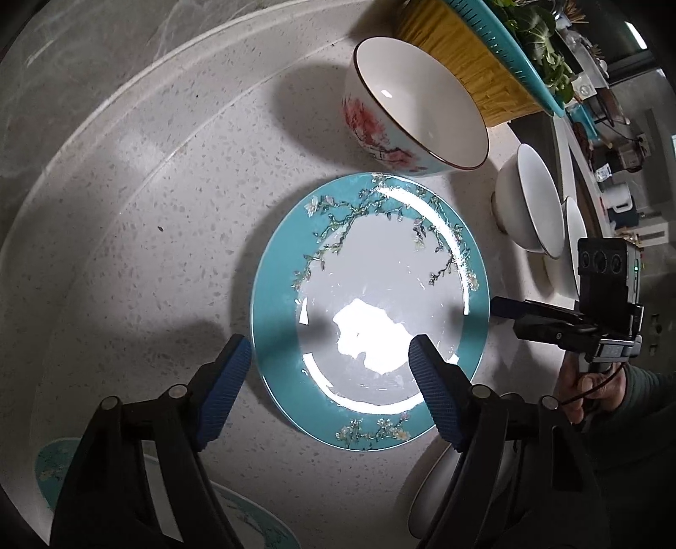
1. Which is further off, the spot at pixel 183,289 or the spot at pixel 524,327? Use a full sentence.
Out of the spot at pixel 183,289 and the spot at pixel 524,327, the one further from the camera is the spot at pixel 524,327.
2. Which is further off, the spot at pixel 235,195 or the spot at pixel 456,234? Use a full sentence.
Out of the spot at pixel 235,195 and the spot at pixel 456,234, the one further from the camera is the spot at pixel 456,234.
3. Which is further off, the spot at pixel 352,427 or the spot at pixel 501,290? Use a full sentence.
Out of the spot at pixel 352,427 and the spot at pixel 501,290, the one further from the camera is the spot at pixel 501,290.
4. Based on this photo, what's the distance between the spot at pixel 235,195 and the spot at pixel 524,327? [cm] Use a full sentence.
The spot at pixel 235,195 and the spot at pixel 524,327 are 27.0 centimeters apart.
